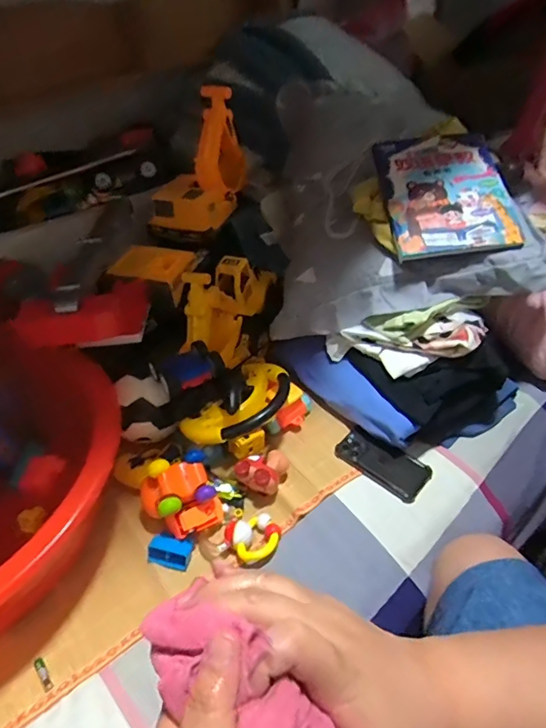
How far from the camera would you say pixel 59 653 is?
24.19 inches

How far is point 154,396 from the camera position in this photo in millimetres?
792

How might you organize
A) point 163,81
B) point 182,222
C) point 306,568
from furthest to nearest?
point 163,81
point 182,222
point 306,568

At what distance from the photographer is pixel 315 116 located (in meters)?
1.187

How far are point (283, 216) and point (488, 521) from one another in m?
0.734

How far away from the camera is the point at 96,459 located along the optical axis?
26.02 inches

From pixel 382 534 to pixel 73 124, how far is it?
1324mm

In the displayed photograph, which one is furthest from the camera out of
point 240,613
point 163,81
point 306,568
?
point 163,81

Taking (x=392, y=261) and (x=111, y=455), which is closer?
(x=111, y=455)

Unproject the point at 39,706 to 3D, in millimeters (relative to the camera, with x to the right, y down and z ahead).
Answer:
(-278, 407, 579)

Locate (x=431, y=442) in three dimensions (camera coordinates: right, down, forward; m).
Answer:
(0.260, 0.130, 0.800)

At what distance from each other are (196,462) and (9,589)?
27.4cm

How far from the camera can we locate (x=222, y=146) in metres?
1.201

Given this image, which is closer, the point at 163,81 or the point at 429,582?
the point at 429,582

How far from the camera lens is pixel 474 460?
80.5 centimetres

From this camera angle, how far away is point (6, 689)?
0.588 metres

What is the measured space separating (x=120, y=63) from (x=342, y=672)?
4.961 feet

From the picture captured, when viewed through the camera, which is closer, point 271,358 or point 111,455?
point 111,455

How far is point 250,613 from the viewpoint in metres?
0.262

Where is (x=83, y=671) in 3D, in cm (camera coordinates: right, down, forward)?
(-23.7, 38.5, 60.9)

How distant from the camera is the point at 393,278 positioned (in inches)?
31.33

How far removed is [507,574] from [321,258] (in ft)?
1.807

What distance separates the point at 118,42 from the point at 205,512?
1.256 m
